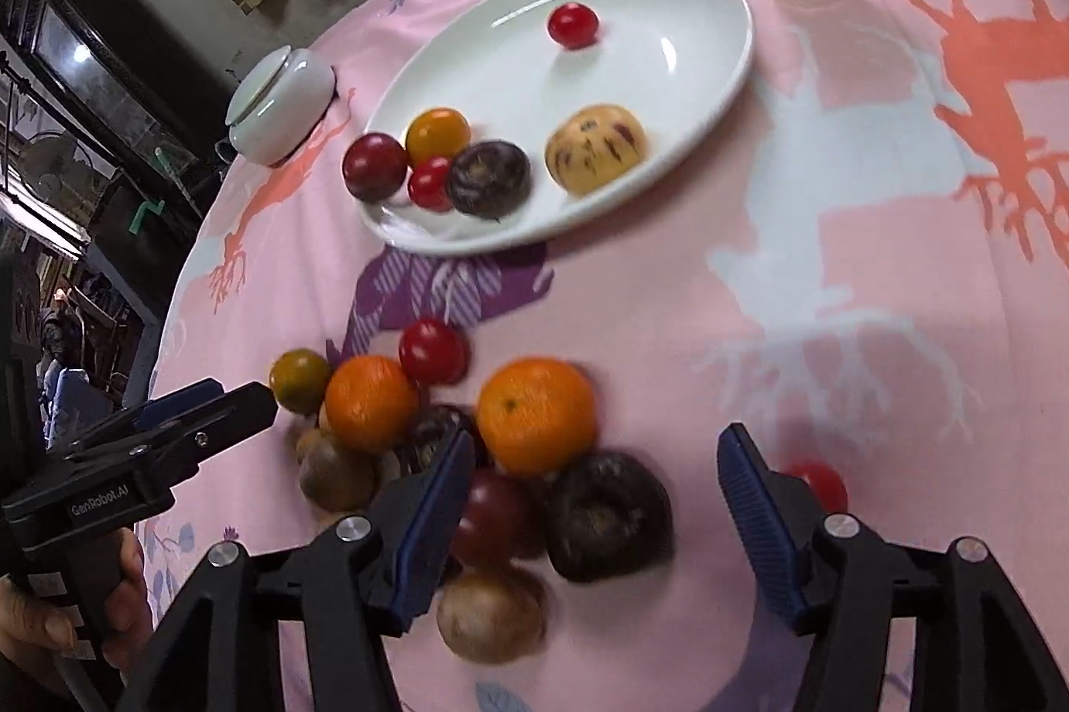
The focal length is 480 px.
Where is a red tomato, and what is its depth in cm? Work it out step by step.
Pixel: (430, 347)
Endpoints: (433, 318), (433, 384)
Span in the image = 384 - 318 = 66 px
Physical span ≈ 3.0 cm
Depth = focal length * physical span / span in the image = 480 * 3.0 / 66 = 21.8 cm
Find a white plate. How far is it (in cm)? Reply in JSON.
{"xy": [671, 56], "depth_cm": 24.3}
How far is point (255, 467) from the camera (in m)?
0.255
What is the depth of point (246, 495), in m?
0.249
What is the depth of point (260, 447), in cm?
25.9
